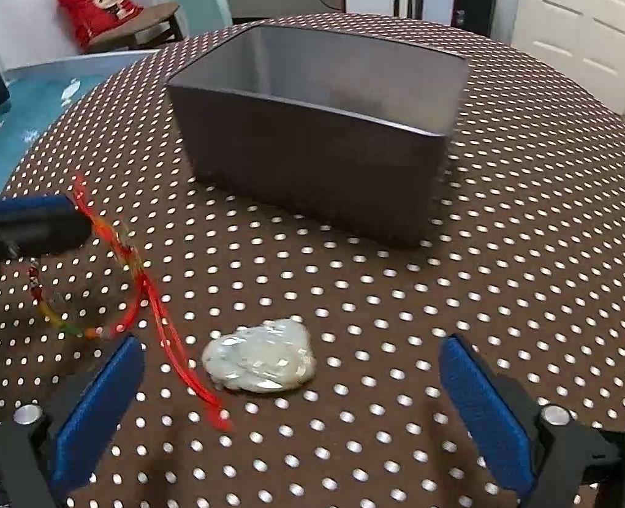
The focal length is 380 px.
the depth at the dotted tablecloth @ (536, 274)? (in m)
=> 0.171 m from the camera.
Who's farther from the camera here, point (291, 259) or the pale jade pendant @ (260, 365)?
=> I think point (291, 259).
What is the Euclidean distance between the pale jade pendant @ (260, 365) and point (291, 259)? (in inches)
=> Around 2.3 in.
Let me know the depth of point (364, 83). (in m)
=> Its depth is about 0.220 m.
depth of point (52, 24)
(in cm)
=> I'd estimate 119.5 cm.
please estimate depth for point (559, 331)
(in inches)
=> About 5.9 in.
